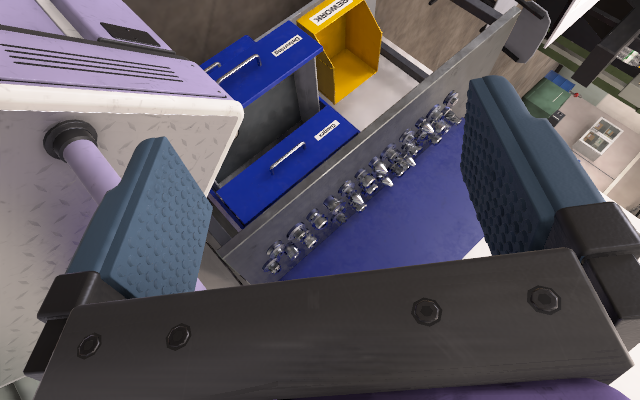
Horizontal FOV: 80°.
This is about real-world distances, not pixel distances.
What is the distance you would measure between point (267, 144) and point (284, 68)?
0.485 metres

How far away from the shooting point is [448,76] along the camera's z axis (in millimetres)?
1374

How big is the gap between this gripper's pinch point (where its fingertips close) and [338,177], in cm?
117.3

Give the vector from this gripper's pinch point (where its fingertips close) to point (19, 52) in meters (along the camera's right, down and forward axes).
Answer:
(-0.306, -0.134, 0.255)

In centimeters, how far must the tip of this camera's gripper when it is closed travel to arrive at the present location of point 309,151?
113.9

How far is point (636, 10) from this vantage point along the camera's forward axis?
10.783ft

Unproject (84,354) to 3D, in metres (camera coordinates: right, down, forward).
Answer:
(-0.043, 0.028, 0.069)

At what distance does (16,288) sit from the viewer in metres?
0.502

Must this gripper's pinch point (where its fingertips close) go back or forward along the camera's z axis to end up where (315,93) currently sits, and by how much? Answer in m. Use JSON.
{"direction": "forward", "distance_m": 1.161}

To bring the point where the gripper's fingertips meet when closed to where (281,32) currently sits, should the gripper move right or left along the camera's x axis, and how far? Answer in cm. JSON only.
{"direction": "left", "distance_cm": 11.5}

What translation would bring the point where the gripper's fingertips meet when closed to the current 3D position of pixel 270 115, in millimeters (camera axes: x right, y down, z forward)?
(-183, -295, 1264)

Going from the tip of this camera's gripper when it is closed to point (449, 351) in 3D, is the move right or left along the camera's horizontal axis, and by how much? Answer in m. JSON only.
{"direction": "right", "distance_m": 0.019}

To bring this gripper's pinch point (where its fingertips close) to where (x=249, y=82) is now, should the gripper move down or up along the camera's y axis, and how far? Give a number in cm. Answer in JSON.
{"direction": "up", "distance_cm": 31.1}

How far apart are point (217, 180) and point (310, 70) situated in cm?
54.9

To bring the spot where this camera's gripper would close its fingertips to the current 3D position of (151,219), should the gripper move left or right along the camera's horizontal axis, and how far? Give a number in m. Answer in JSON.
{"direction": "left", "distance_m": 0.049}

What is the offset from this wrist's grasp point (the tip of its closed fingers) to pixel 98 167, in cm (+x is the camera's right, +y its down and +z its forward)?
(-22.0, -1.6, 24.5)

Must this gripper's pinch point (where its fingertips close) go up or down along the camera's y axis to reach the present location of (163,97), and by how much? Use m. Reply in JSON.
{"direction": "up", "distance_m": 0.110}

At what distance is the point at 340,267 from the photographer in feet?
5.487

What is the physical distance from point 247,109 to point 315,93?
23.7cm

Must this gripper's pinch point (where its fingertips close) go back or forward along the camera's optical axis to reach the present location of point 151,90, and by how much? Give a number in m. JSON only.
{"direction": "forward", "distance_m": 0.336}
